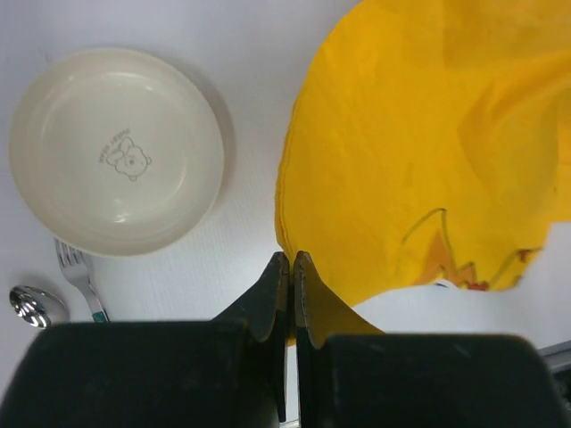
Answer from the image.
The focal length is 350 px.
**Someone directly in front of the camera, looking back at it, wants to face the spoon located at [34, 305]. Should they turn left or right?**
right

**If one sentence says the cream plate located at [118, 152] is not left of centre and another says the cream plate located at [118, 152] is not right of centre, which sentence is wrong, the second or the first?**
the first

